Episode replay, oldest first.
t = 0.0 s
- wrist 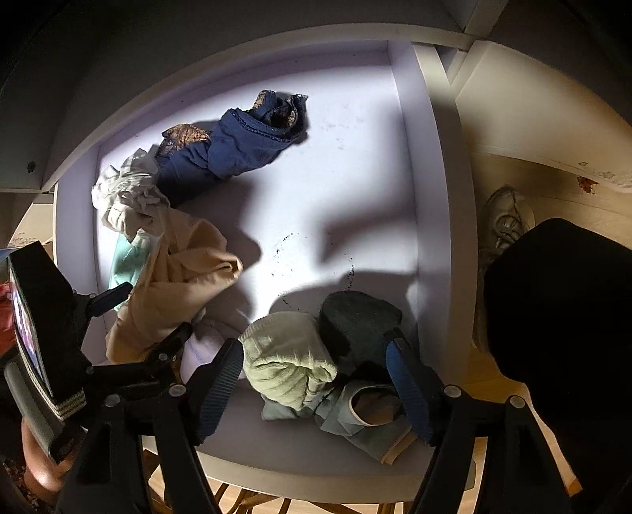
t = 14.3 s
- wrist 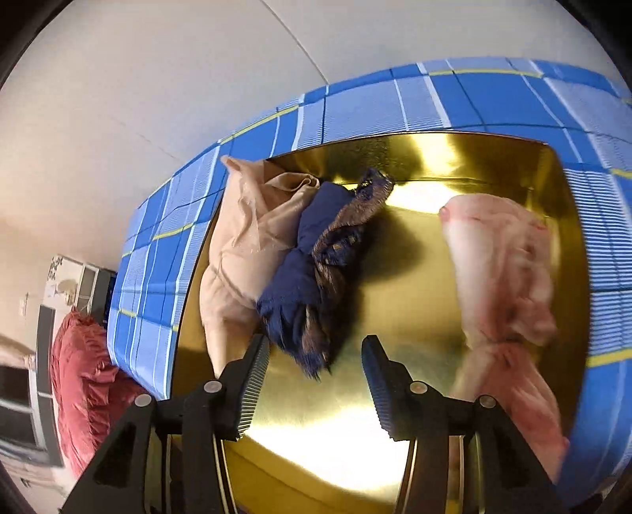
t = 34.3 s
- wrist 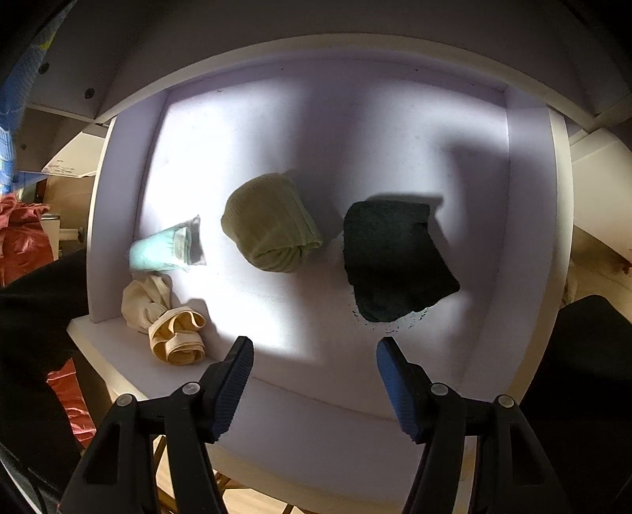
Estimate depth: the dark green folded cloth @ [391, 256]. 14.3 cm
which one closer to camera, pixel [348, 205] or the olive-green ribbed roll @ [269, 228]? The olive-green ribbed roll @ [269, 228]
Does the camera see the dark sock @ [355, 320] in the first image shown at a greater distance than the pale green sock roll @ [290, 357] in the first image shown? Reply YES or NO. YES
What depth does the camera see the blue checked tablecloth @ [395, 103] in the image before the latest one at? 20.7 cm
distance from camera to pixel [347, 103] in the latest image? 16.6 cm
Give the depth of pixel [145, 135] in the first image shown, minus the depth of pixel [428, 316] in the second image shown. 6.1 cm
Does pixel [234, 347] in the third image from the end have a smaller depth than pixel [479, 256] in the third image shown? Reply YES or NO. YES
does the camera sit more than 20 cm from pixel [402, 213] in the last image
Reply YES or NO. NO
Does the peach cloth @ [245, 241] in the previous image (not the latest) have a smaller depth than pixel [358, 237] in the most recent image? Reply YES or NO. NO
